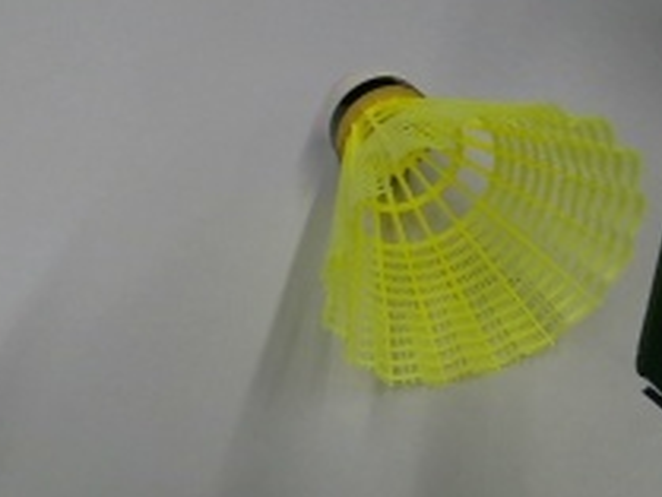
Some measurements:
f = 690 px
[request] From this vantage point, how far off is point 432,378?
[reply] 15.6 centimetres
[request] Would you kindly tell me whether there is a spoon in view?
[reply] No, there isn't.
[request] From the camera's point of view, is the shuttlecock at 473,245 or point 337,422 farther away?
[reply] The shuttlecock at 473,245
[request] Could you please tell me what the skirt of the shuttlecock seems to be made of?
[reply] Plastic or nylon mesh
[request] Measure how far the shuttlecock at 473,245 and point 337,422 are from each other.
[reply] 5.6 centimetres
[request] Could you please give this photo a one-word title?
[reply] Shuttlecock
[request] What's the straight distance from point 479,226 over to point 606,283?
[reply] 3.1 centimetres
